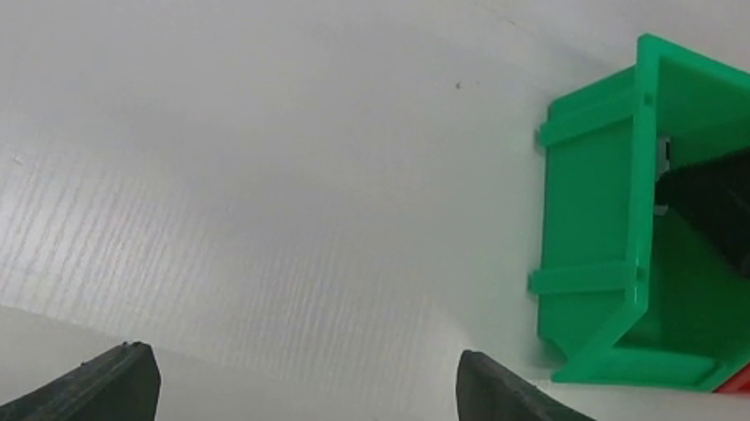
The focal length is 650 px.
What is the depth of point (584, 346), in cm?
33.4
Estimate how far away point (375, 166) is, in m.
0.343
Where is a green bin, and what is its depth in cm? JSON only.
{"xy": [643, 306], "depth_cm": 30.6}
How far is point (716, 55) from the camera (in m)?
0.460
